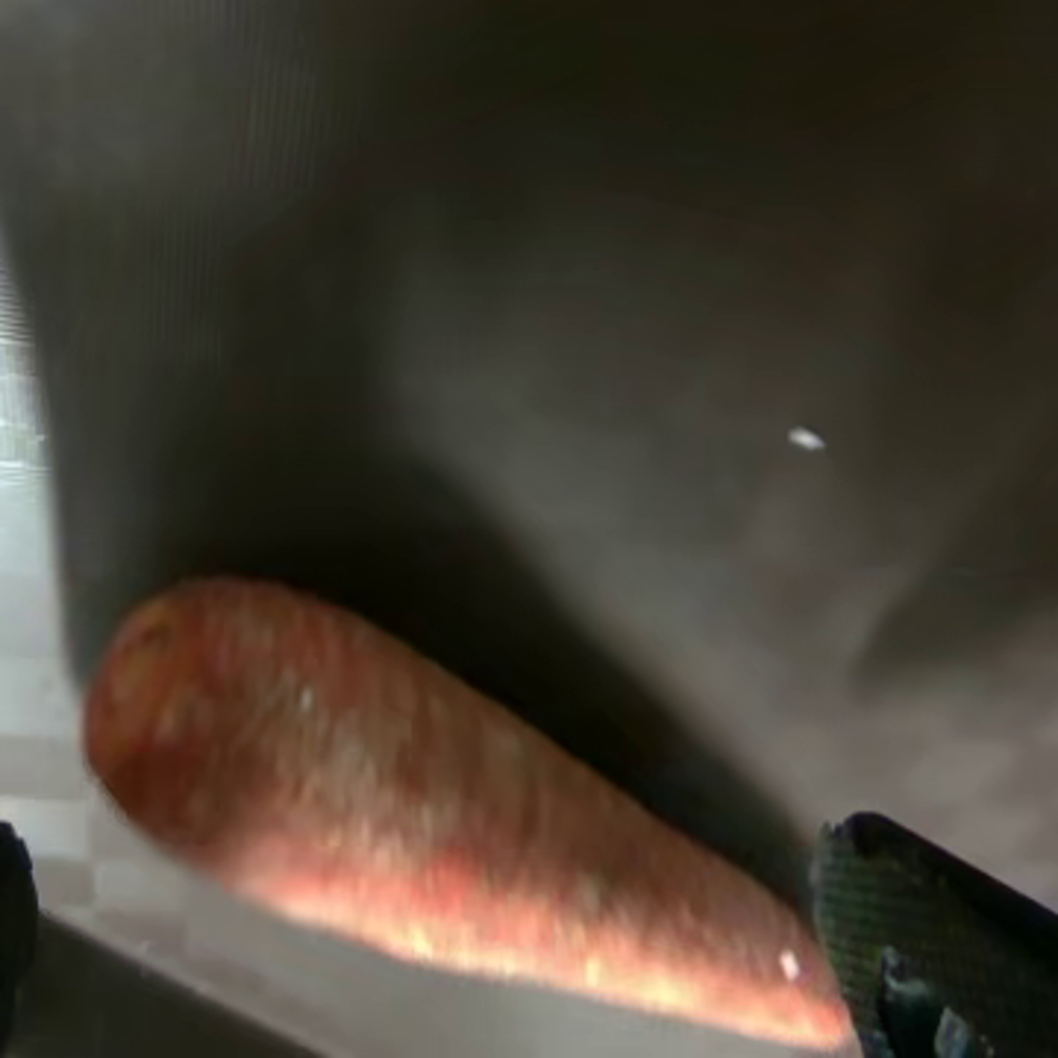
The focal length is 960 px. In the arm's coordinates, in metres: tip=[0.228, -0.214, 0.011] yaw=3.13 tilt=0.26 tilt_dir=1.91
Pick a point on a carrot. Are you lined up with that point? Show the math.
Carrot: at (304, 759)
Where the gripper would land: (409, 868)
Error right in the image ≈ -0.008 m
Error up in the image ≈ 0.024 m
Image right, in the arm's axes = (cos(yaw), sin(yaw)) = (cos(3.13), sin(3.13)) = (-1.000, 0.012)
Image up, in the arm's axes = (-sin(yaw), cos(yaw)) = (-0.012, -1.000)
Move = error right × image right + error up × image up = -0.008 × (-1.000, 0.012) + 0.024 × (-0.012, -1.000) = (0.008, -0.024) m
Target = tip + move = (0.228, -0.214) + (0.008, -0.024) = (0.236, -0.238) m
Distance to move = √(0.008² + (-0.024)²) = 0.025 m
Lined up (within 0.02 m)? 0.025 ≥ 0.02, so no
